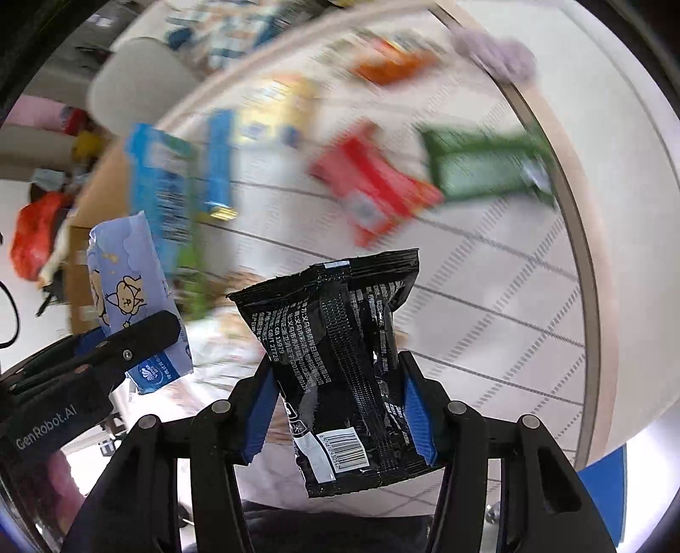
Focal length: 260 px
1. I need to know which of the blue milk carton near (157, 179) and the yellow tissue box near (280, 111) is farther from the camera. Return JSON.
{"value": "yellow tissue box"}
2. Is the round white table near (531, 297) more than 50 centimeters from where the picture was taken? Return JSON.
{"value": false}
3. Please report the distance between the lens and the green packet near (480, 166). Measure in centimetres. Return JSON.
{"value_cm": 21.9}
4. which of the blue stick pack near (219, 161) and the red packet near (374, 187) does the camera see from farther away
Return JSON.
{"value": "blue stick pack"}
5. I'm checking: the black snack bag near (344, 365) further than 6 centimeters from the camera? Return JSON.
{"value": true}
